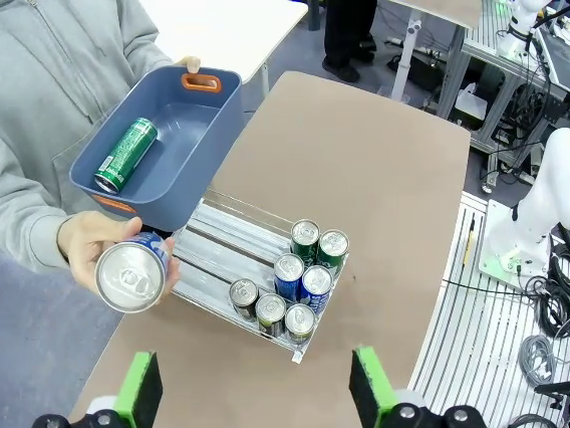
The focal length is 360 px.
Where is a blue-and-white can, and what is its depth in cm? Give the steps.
Position in the image: (318, 278)
Endpoints: (301, 286), (329, 292)
Size in pixels = sqrt((329 - 301)^2 + (292 - 286)^2) = 29 px
Physical size: about 4.9 cm
Distance from the camera = focal length * physical size / size in pixels = 360 * 4.9 / 29 = 60.8 cm
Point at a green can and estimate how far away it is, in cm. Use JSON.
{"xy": [117, 168], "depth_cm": 54.6}
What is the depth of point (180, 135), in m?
0.62
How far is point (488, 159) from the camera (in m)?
1.78
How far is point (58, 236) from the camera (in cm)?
41.4
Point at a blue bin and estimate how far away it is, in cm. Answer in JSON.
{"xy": [198, 120], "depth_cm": 62.6}
